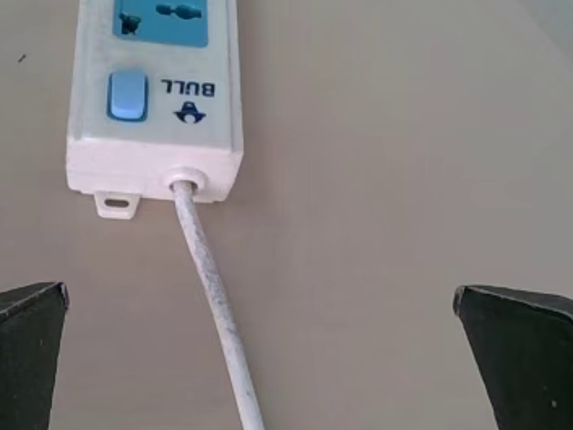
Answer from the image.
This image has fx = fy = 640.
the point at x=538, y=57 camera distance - 39 centimeters
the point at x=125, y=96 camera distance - 20 centimeters
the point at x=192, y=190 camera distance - 22 centimeters
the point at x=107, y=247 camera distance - 23 centimeters
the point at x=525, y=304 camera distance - 9 centimeters
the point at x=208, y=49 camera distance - 23 centimeters
